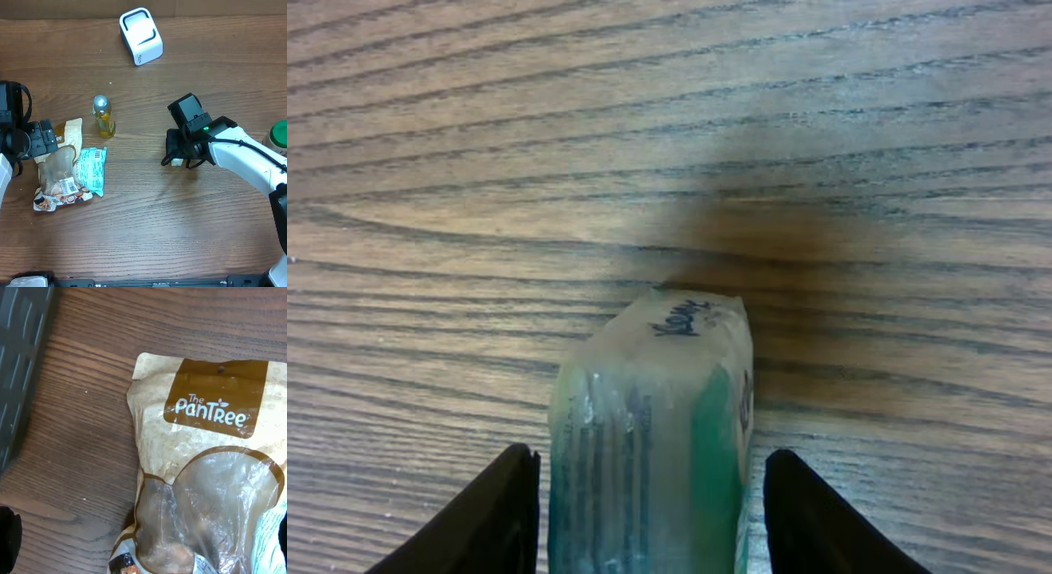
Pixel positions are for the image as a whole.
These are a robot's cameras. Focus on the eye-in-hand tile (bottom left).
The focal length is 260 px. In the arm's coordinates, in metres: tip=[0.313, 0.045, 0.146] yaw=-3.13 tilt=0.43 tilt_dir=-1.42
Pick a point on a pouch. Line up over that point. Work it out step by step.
Pouch: at (220, 446)
Going straight down, the gripper lands at: (149, 469)
Offset right in the picture ≈ 0.054 m
Offset up in the picture ≈ 0.018 m
Picture right, in the arm's axes = (cos(yaw), sin(yaw)) = (cos(-3.13), sin(-3.13)) = (-1.000, -0.012)
Picture up, in the arm's axes = (-sin(yaw), cos(yaw)) = (0.012, -1.000)
Move = offset right × picture right + offset up × picture up = 0.054 × (-1.000, -0.012) + 0.018 × (0.012, -1.000) = (-0.054, -0.019) m
Target = tip + move = (0.313, 0.045) + (-0.054, -0.019) = (0.259, 0.026) m
Length of the move = √((-0.054)² + (-0.019)²) = 0.057 m
Lined up before moving (within 0.02 m)? 0.057 ≥ 0.02, so no
